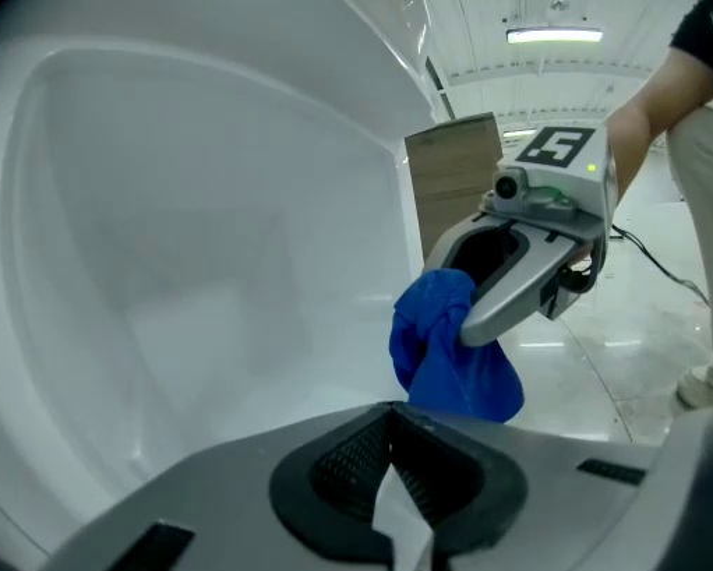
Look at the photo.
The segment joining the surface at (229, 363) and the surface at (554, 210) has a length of 326 mm.
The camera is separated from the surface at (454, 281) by 108 mm.
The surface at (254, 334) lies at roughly 241 mm from the camera.
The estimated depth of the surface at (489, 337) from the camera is 98 mm.
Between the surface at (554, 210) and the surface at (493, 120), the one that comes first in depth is the surface at (554, 210).
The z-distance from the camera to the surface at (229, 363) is 212 mm.
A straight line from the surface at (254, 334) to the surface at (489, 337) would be 243 mm long.
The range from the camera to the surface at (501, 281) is 106 mm.
